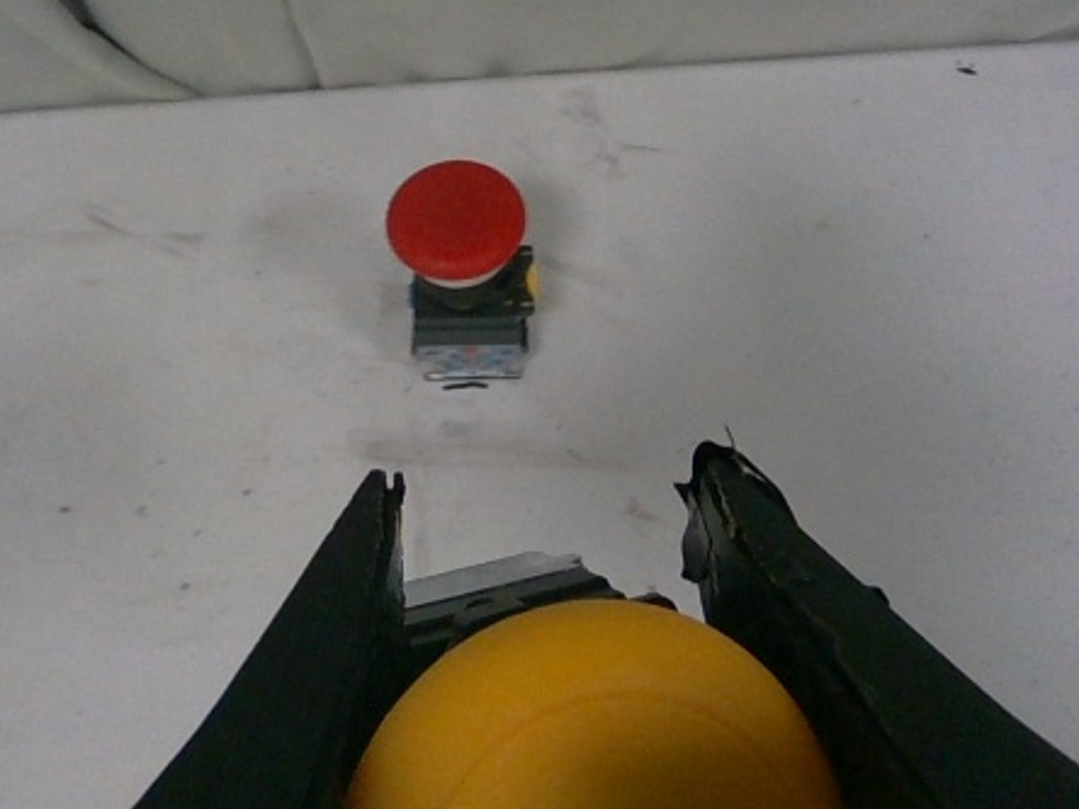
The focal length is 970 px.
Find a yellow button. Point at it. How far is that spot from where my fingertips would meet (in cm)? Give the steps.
Where the fingertips would meet: pixel (505, 484), depth ≈ 10.0 cm
Yellow button: pixel (596, 734), depth ≈ 6.7 cm
Ahead = object depth − fingertip depth = 6.7 − 10.0 = -3.3 cm
Right of the fingertips ≈ 0.4 cm
Down from the fingertips ≈ 1.0 cm
Distance = √(ahead² + right² + down²) = √((-3.3)² + 0.4² + 1.0²) = 3.5 cm
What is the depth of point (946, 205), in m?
0.33
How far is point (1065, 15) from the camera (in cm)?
34.6
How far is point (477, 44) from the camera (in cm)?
35.8
